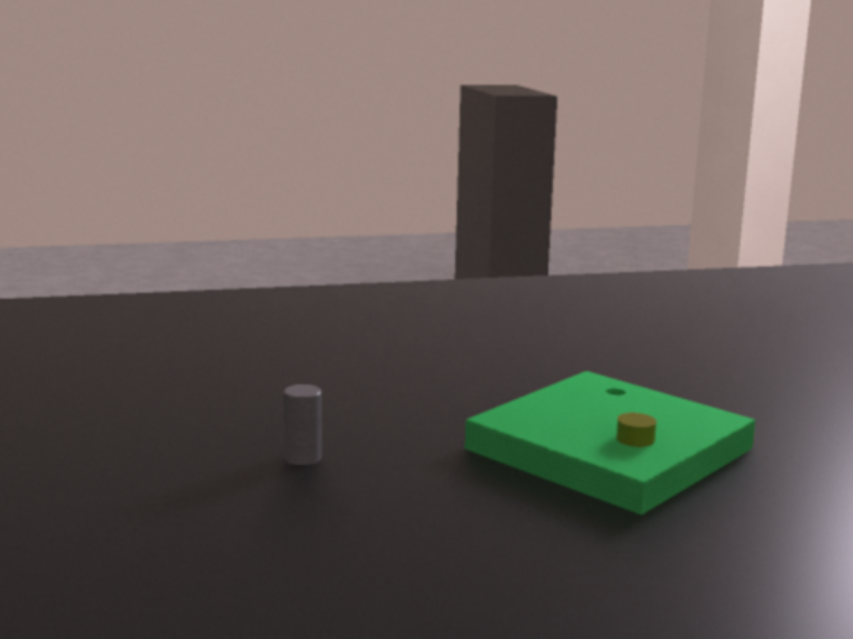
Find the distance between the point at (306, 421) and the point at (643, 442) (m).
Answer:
0.16
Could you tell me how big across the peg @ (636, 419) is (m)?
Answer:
0.02
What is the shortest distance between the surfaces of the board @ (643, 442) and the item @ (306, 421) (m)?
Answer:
0.07
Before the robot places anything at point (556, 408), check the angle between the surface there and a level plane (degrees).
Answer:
0
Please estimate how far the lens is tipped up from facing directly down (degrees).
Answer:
73
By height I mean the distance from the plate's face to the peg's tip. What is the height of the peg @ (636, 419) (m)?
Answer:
0.01
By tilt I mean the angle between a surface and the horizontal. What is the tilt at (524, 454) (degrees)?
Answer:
90
